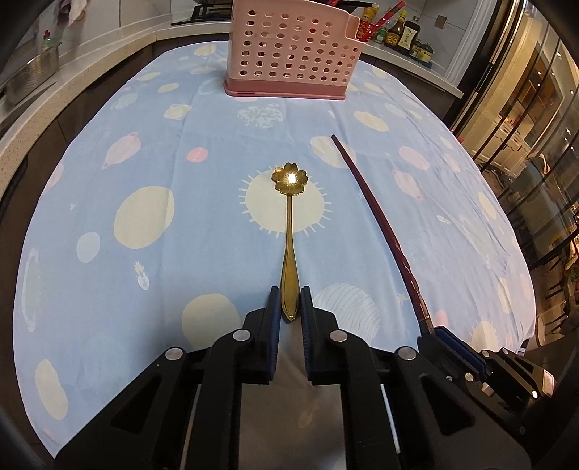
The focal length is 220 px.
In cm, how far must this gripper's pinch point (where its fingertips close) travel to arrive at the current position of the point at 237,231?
5.3

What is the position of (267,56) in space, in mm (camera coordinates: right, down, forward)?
(-28, -220, 209)

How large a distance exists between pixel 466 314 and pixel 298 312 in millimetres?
158

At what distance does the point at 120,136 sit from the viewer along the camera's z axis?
0.174m

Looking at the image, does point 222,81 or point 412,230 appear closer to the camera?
point 412,230

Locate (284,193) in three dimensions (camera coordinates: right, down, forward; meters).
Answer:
(-0.005, -0.032, 0.171)

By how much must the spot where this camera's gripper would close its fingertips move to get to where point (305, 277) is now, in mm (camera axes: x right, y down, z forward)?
(10, -8, 8)

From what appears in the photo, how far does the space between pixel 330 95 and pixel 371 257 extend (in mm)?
264

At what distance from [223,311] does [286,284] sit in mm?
41

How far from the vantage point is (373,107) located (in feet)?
1.010

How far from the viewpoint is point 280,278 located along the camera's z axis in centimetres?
13.6

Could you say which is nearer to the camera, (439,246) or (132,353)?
(132,353)

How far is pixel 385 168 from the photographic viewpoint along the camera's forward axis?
0.218m

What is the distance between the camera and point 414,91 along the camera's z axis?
0.723m

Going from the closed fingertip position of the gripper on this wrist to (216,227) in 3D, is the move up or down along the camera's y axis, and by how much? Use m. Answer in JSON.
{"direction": "up", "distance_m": 0.040}

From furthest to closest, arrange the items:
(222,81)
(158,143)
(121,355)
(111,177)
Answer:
(222,81) > (158,143) > (111,177) > (121,355)

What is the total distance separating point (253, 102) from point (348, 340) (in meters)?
0.270

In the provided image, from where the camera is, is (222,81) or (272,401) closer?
(272,401)

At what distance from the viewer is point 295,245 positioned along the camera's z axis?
0.149m

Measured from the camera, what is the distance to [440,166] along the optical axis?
10.24 inches

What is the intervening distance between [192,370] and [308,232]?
0.380 ft

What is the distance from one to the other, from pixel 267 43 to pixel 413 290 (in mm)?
301

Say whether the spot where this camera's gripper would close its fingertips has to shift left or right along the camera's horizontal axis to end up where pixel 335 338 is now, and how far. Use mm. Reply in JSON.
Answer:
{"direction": "right", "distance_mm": 18}

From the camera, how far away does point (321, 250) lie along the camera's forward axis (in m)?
0.151

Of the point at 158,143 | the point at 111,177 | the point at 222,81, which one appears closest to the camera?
the point at 111,177

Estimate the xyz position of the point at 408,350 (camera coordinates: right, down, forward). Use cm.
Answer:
(4.5, 4.4, 6.7)

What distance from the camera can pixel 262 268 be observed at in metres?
0.137
